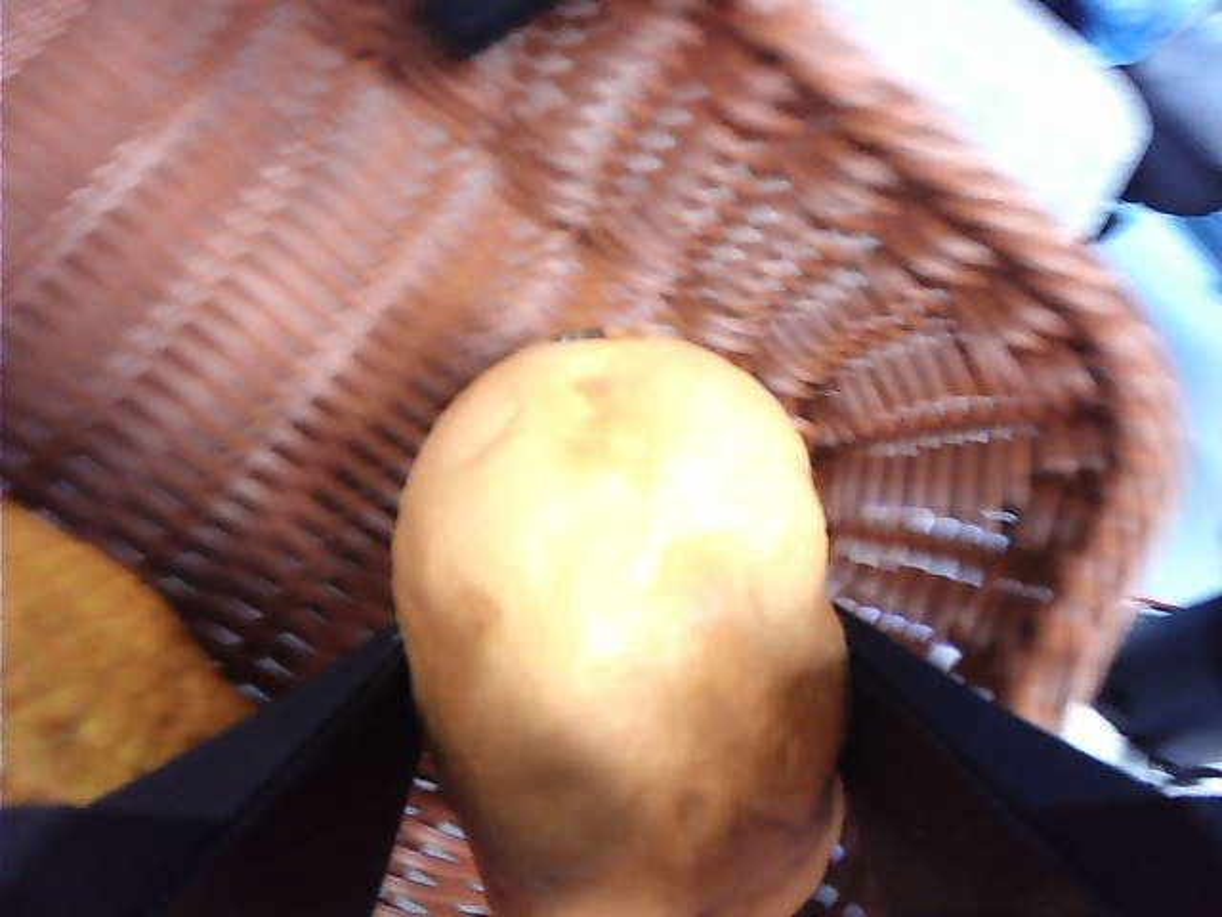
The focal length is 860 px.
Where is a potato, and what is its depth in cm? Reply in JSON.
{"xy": [621, 629], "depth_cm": 9.1}
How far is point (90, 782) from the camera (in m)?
0.142
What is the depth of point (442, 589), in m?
0.096
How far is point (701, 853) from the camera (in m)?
0.097
